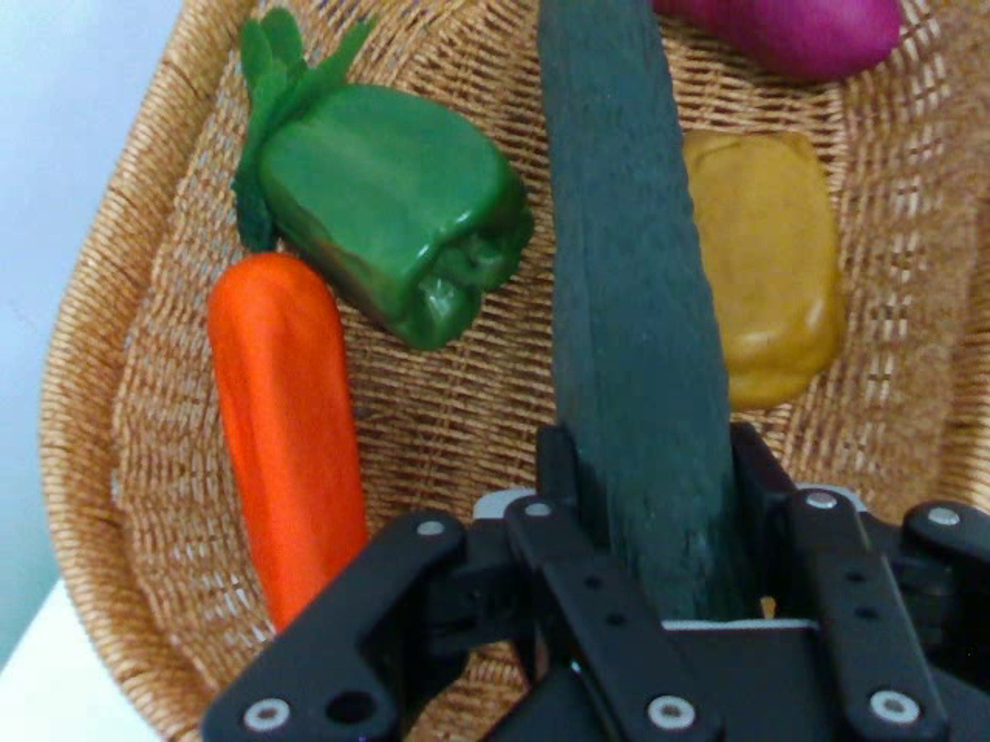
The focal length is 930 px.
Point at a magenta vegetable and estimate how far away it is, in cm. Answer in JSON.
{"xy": [789, 30], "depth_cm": 30.1}
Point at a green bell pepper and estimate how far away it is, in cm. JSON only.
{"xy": [393, 203], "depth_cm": 28.3}
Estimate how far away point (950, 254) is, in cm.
26.9
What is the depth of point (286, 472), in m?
0.269
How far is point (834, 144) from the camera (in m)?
0.315
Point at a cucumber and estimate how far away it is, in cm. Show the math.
Position in the image: (634, 309)
Edge pixels: (554, 319), (710, 299)
Size in pixels = √((710 − 554)² + (319 − 299)²) = 157 px
Actual size ≈ 3.3 cm
Depth = focal length × actual size ÷ size in pixels = 930 × 3.3 ÷ 157 = 19.5 cm
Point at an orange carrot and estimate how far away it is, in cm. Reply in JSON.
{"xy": [286, 425], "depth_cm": 27.6}
